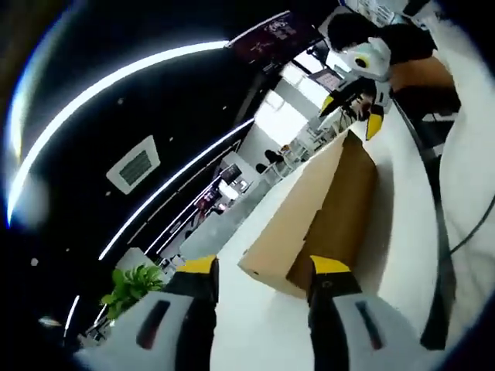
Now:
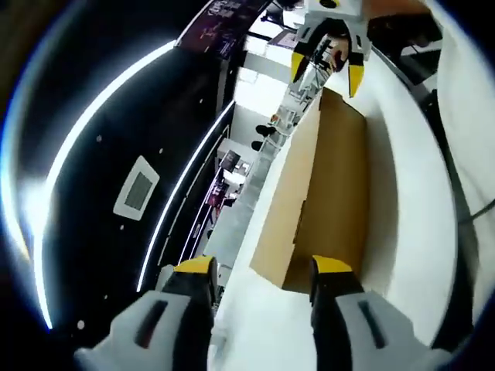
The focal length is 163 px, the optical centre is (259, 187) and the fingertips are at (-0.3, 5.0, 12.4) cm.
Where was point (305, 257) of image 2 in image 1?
[302, 261]
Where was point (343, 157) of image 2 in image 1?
[353, 191]
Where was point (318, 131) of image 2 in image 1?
[338, 162]
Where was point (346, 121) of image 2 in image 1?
[362, 163]
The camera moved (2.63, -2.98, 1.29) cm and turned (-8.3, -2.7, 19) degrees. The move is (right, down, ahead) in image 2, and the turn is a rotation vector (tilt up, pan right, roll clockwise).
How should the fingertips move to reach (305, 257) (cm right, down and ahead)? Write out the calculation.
Same point in image 1: (302, 261)
Lens distortion: small
Corrected for the turn = (302, 261) rotated by (8.3, 2.7, -19) degrees = (325, 217)
Disparity in y = 217 - 257 = -40 px
Pixels from centre = 217 - 187 = 30 px
Depth = (focal length * move down - pixels from centre * move ahead) / disparity = (163 * (-2.98) - 30 * 1.29) / (-40) = (-485.74 - 38.7) / (-40) = -524.44 / (-40) = 13.1 cm
Right of the camera ≈ 4.1 cm
Down from the camera ≈ 6.2 cm
Offset = (right, down, depth) - fingertips = (4.1, 6.2, 13.1) - (-0.3, 5.0, 12.4) = (4.4, 1.2, 0.7) cm
Between the fingers? maybe
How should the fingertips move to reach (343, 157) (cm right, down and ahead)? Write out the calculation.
Same point in image 1: (353, 191)
Lens distortion: large, but it mostly cancels out here
Corrected for the turn = (353, 191) rotated by (8.3, 2.7, -19) degrees = (358, 134)
Disparity in y = 134 - 157 = -23 px
Pixels from centre = 134 - 187 = -53 px
Depth = (focal length * move down - pixels from centre * move ahead) / disparity = (163 * (-2.98) - (-53) * 1.29) / (-23) = (-485.74 - (-68.37)) / (-23) = -417.37 / (-23) = 18.1 cm
Right of the camera ≈ 10.3 cm
Down from the camera ≈ -3.7 cm
Offset = (right, down, depth) - fingertips = (10.3, -3.7, 18.1) - (-0.3, 5.0, 12.4) = (10.6, -8.7, 5.7) cm
Between the fingers? no
